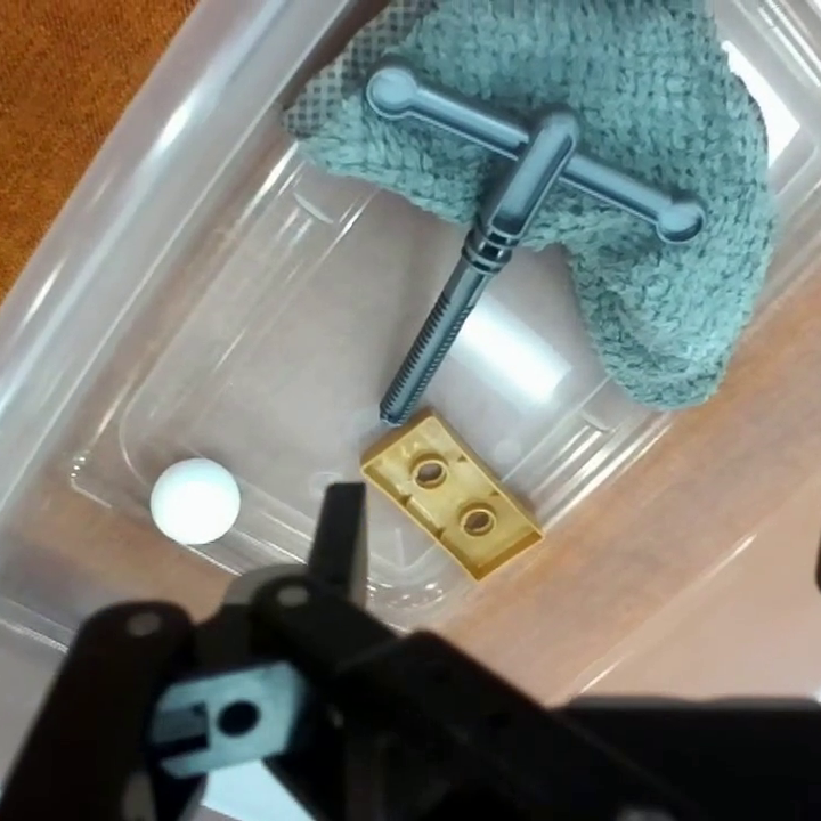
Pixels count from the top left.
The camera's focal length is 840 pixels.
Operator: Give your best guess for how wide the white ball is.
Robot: ~3.7 cm
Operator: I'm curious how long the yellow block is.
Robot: ~7.9 cm
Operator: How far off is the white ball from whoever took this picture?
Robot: ~36.0 cm
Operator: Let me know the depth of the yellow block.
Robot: ~36.9 cm
